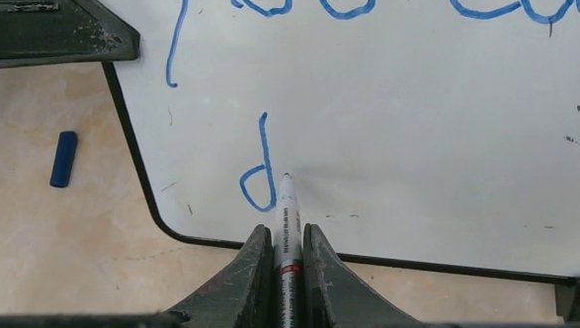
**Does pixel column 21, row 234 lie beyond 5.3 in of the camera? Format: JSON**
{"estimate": true}

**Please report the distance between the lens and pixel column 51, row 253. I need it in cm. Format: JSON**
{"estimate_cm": 29.8}

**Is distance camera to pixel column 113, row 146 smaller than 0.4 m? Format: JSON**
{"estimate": true}

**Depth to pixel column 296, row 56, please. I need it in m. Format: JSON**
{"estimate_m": 0.187}

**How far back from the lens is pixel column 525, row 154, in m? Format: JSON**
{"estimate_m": 0.184}

